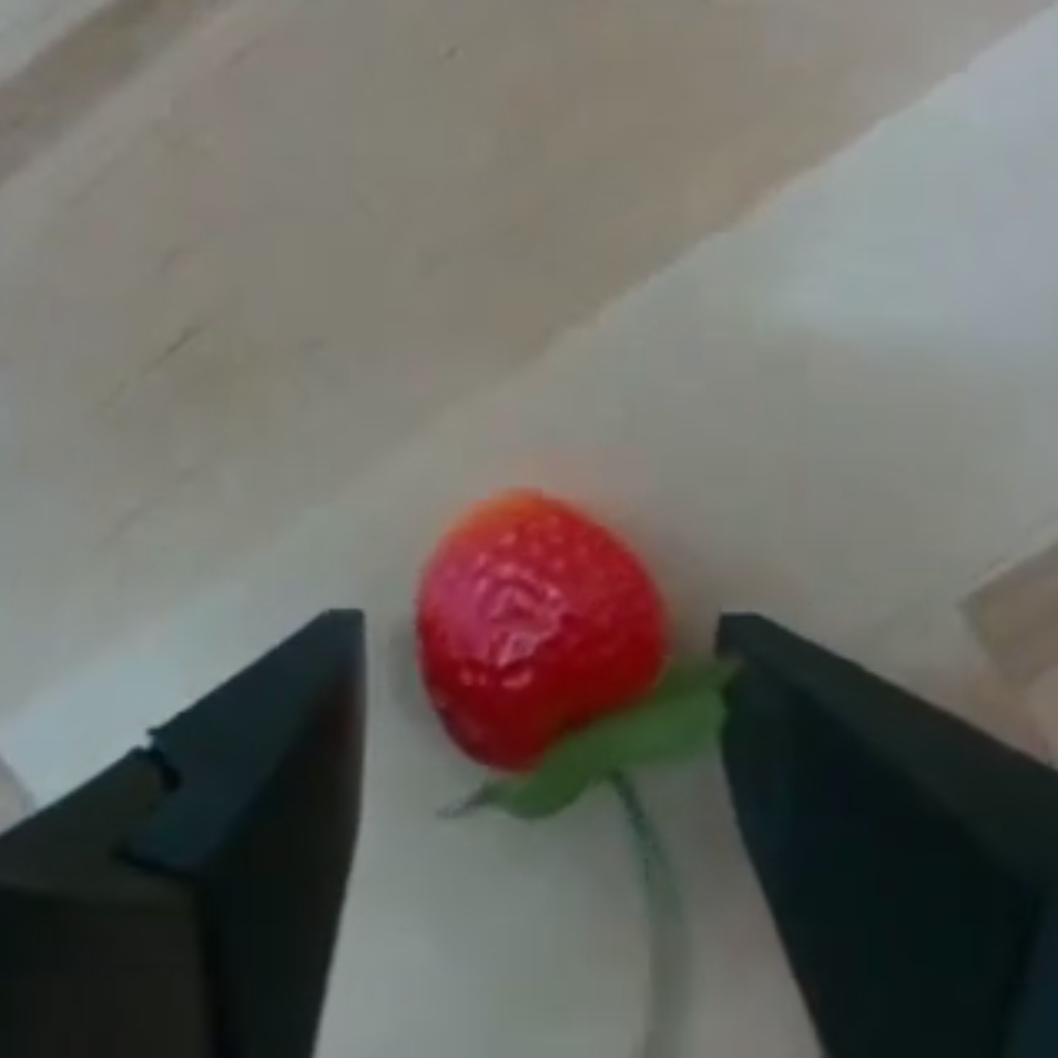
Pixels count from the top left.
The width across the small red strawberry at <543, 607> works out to 23 millimetres.
